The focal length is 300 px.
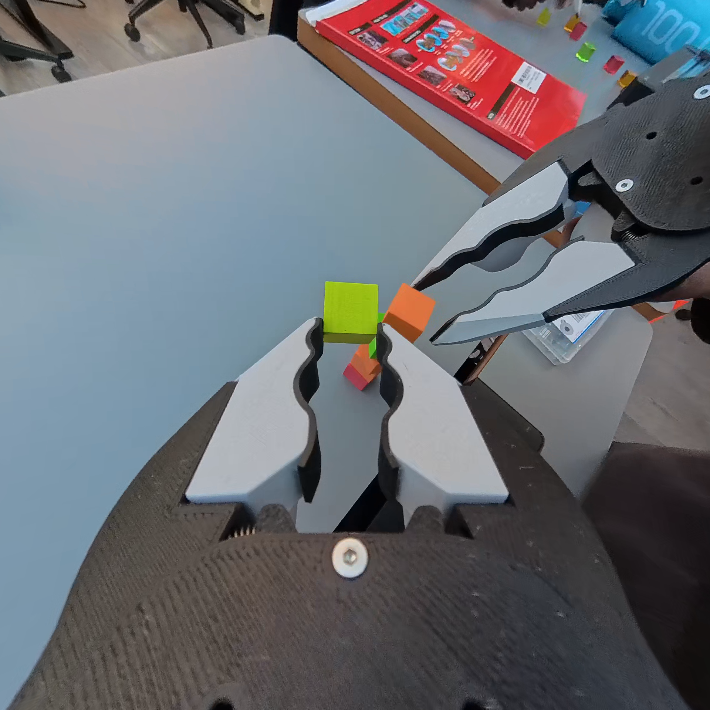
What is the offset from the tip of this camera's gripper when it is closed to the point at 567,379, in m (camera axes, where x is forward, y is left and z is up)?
(0.200, -0.251, -0.044)

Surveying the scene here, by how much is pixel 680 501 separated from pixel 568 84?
83.8 cm

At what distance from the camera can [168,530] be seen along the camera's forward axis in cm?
5.7

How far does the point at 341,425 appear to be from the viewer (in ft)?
0.906

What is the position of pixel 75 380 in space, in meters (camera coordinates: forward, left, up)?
(0.244, 0.229, -0.021)

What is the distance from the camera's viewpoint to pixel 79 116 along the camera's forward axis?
34.9cm

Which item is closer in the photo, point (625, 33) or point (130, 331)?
point (130, 331)

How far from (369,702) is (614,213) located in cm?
20.6

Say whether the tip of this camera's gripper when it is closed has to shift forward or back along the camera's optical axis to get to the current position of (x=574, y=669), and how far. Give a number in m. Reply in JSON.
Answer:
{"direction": "back", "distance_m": 0.113}

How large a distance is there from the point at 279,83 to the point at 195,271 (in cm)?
36.7

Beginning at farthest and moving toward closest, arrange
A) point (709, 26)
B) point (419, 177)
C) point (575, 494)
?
point (709, 26) → point (419, 177) → point (575, 494)

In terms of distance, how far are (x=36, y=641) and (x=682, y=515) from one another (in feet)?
1.454

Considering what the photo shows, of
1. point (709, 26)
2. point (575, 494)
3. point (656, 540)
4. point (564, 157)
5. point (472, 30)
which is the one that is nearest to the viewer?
point (564, 157)

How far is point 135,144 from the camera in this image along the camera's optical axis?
35.1 cm

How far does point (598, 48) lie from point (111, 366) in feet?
4.146

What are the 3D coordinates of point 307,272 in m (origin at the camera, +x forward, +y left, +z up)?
(0.334, 0.053, 0.093)

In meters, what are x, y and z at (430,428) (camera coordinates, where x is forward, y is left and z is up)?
(0.080, -0.020, -0.020)

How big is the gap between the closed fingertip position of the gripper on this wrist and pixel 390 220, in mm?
294

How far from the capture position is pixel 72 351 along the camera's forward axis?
0.825ft

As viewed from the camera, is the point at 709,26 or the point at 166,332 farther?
the point at 709,26

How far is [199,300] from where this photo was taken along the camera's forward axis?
0.964 feet

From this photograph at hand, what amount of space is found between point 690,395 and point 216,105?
2238 millimetres

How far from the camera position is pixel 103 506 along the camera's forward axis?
0.216m

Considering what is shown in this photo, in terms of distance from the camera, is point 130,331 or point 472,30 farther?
point 472,30

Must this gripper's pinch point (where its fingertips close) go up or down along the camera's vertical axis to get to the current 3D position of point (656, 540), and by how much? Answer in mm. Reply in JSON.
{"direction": "down", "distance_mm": 150}

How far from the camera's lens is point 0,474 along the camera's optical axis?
0.211 meters

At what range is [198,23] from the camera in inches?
65.42
